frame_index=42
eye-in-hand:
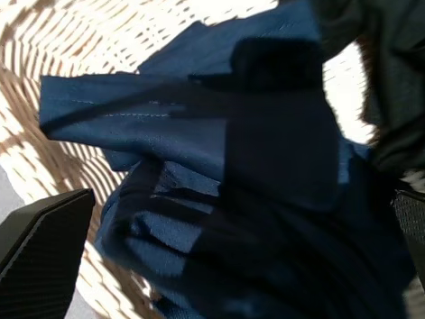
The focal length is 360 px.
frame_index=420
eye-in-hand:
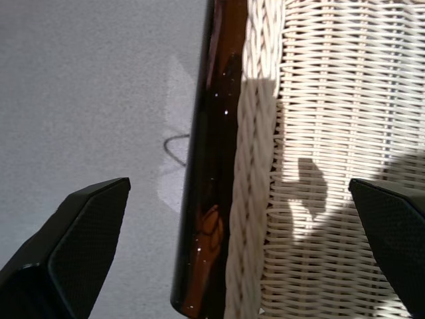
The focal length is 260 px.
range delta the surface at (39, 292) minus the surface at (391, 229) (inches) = -1
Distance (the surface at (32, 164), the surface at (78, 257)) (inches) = 22
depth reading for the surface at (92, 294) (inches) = 3
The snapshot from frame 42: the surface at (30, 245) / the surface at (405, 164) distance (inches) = 7
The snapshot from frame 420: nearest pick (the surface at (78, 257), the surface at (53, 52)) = surface at (78, 257)
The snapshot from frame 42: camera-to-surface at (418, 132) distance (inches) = 7
